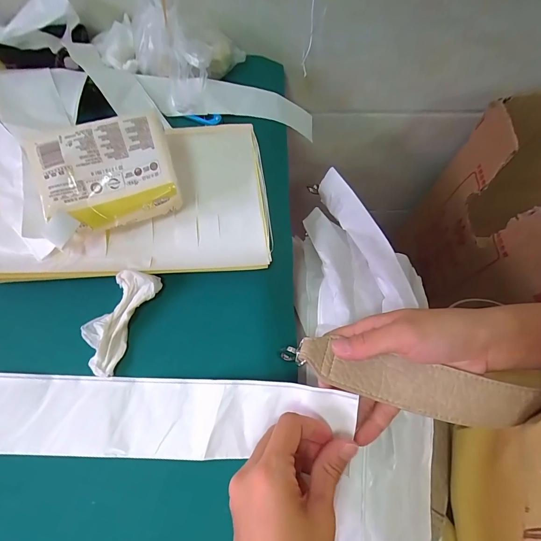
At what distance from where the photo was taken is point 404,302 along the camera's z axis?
0.297 meters

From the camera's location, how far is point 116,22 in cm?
42.3

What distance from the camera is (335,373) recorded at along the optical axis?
0.826 feet

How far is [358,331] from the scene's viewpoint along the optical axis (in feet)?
0.864

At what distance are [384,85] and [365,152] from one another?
15.3 cm

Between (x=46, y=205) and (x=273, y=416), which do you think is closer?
(x=273, y=416)

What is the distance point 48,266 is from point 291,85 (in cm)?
44.0

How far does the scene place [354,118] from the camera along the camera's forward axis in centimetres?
59.2

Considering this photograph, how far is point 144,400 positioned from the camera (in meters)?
0.274

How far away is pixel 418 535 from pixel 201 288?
0.879ft

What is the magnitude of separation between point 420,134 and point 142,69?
0.516m

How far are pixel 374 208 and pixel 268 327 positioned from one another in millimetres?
654

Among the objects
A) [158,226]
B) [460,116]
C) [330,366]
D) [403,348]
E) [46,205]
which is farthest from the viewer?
[460,116]

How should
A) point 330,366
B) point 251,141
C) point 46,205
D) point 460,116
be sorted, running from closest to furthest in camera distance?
1. point 330,366
2. point 46,205
3. point 251,141
4. point 460,116

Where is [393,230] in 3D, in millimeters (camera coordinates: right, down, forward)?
(349, -114, 925)

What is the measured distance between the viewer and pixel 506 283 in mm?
465

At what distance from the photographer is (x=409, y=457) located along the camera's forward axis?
26.1 cm

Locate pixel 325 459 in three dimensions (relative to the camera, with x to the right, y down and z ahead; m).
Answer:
(0.038, 0.129, 0.223)

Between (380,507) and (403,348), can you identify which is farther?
(380,507)

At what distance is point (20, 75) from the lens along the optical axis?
36.9 centimetres

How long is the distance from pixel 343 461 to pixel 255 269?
17.3 centimetres

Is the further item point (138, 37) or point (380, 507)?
point (138, 37)

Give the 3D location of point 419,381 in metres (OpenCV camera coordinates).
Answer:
(0.111, 0.083, 0.243)
